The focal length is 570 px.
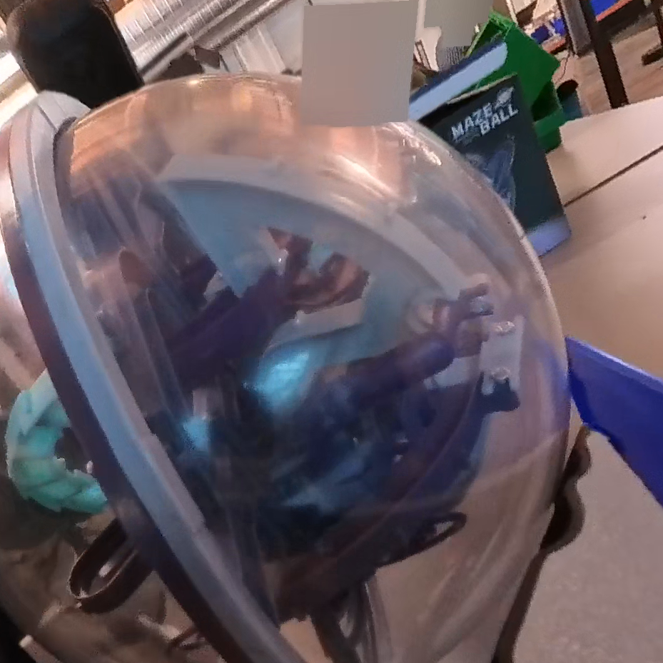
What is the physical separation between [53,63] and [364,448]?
24.2cm

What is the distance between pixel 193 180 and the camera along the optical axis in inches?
4.14

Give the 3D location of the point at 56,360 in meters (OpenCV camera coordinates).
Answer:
(-0.039, 0.004, 0.077)

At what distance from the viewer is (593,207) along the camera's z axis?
0.701 m

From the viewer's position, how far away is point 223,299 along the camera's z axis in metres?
0.097

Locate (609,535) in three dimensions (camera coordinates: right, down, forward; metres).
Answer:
(0.043, 0.033, 0.093)

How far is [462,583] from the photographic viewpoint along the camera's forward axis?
10.3 cm

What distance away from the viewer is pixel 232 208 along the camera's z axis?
4.11 inches

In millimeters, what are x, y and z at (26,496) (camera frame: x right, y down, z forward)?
(-54, 29, 91)

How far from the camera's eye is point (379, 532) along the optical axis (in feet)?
0.313

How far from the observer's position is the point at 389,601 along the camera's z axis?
3.77 inches

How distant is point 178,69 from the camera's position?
5.473 feet

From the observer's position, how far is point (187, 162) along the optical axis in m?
0.107

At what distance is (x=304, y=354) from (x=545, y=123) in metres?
1.060
